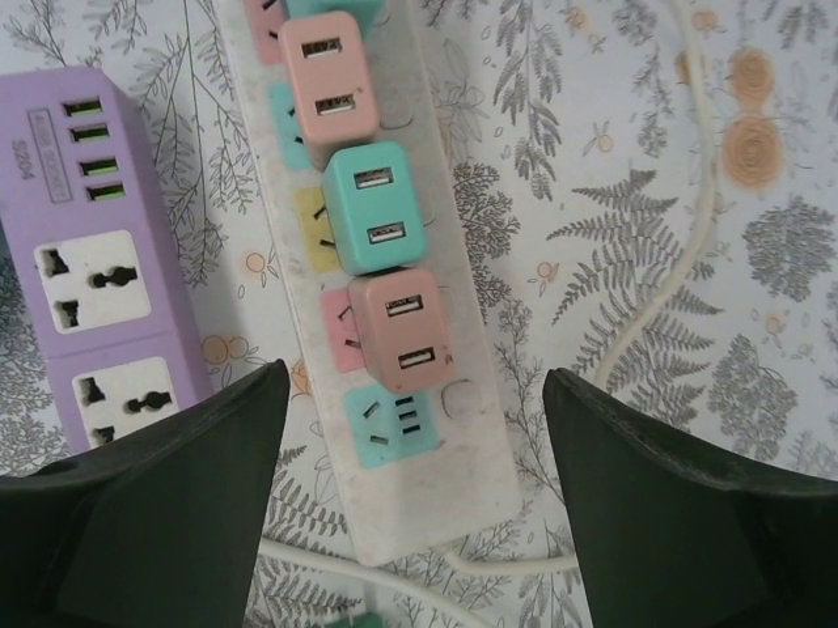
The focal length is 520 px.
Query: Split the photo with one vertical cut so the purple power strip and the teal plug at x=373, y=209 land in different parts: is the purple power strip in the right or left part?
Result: Left.
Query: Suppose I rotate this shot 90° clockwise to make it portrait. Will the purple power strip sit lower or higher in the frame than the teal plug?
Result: Higher.
